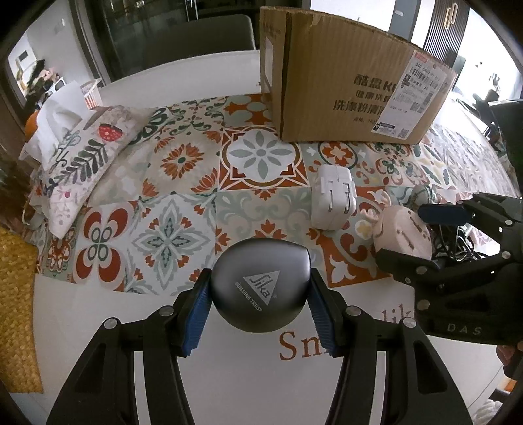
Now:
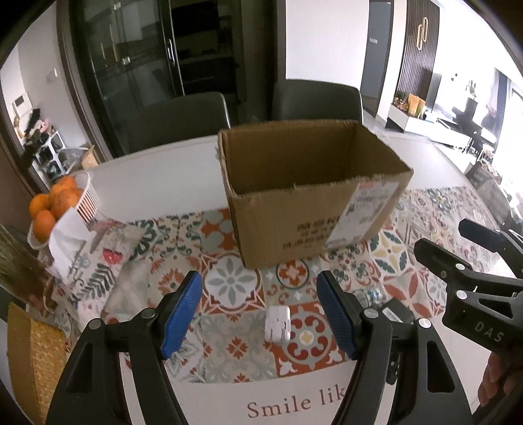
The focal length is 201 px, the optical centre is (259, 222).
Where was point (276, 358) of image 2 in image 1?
[325, 256]
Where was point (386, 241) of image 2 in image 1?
[427, 153]
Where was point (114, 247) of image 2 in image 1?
[114, 123]
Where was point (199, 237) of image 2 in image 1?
[222, 115]
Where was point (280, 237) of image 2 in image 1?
[335, 87]
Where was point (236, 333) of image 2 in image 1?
[268, 215]
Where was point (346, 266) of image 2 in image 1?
[394, 161]
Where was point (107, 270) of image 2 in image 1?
[99, 148]
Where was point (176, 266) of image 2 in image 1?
[189, 141]
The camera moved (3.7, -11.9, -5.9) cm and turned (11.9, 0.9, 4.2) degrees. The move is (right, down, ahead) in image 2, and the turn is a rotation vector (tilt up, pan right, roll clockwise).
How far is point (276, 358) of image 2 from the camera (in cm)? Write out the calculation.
Same point in image 1: (325, 256)
Lens distortion: too large to triangulate
Depth by eye ≈ 21.8 cm
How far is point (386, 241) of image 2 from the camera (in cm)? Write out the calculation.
Same point in image 1: (427, 153)
Lens distortion: too large to triangulate
Depth by eye ≈ 31.7 cm
